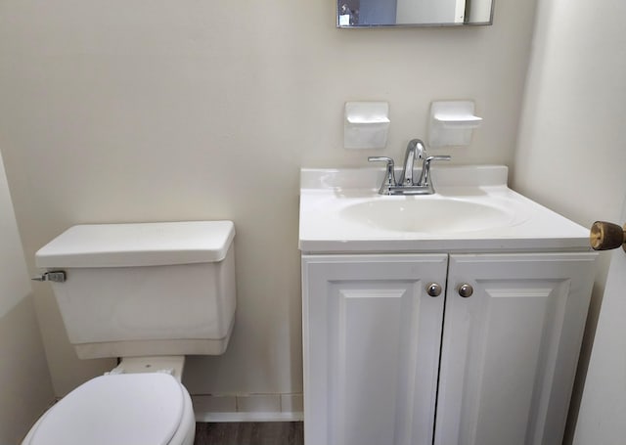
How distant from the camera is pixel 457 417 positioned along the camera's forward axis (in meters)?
1.10

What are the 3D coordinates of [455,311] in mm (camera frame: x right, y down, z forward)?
(329, 206, 1011)

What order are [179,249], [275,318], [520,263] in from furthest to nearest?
[275,318] → [179,249] → [520,263]

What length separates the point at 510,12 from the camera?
1254mm

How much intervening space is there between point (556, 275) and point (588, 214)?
0.65 feet

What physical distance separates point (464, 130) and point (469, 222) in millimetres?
289

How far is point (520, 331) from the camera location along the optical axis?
1022 mm

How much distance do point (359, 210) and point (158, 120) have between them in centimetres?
65

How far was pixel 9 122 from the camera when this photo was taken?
1.30 m

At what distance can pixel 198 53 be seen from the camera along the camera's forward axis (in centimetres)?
125

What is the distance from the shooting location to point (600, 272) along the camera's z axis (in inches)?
40.4

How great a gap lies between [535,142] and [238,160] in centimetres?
88

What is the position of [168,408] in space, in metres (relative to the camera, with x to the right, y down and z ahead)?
(-0.34, 0.44, 1.03)

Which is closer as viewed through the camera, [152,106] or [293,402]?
[152,106]

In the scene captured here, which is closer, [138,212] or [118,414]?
[118,414]

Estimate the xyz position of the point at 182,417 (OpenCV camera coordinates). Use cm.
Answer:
(-31, 46, 102)

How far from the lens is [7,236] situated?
53.2 inches

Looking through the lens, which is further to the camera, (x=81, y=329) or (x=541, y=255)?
(x=81, y=329)

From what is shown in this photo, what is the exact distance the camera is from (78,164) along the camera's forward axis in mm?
1346

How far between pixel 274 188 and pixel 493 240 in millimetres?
679

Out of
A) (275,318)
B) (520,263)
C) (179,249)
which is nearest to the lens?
(520,263)

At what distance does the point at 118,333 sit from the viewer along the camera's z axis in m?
1.27

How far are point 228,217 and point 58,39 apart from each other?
2.27 ft
